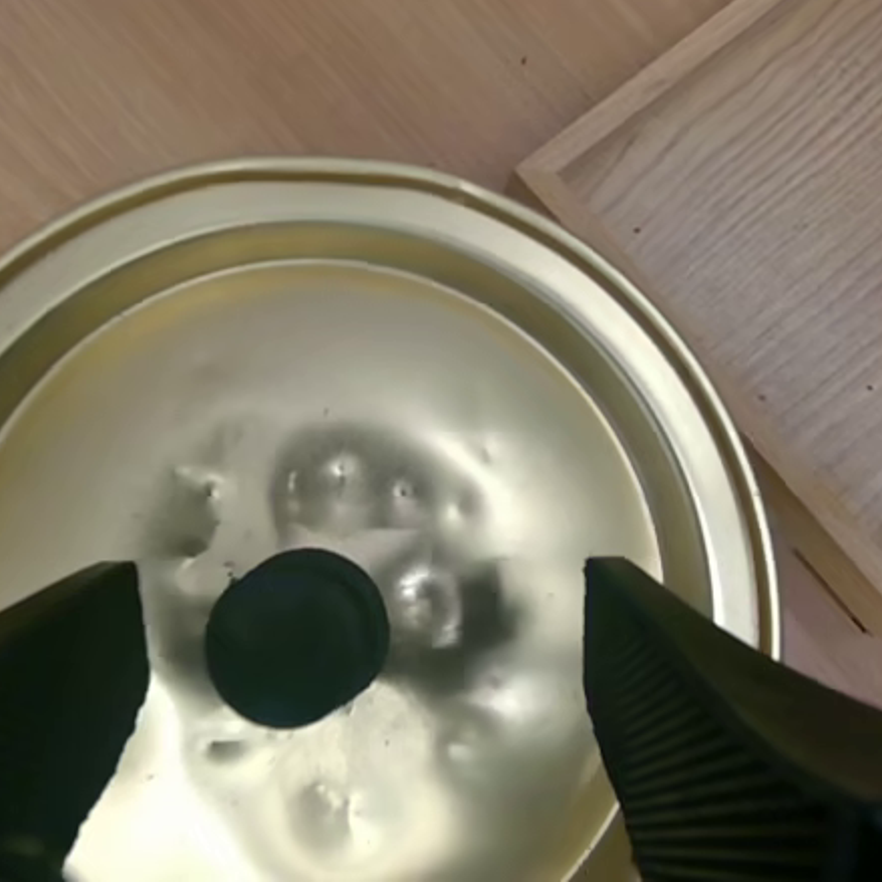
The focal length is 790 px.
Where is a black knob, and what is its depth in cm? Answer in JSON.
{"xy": [296, 633], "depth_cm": 11.3}
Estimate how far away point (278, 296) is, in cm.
15.0
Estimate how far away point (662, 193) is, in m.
0.223
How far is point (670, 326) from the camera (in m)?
0.149
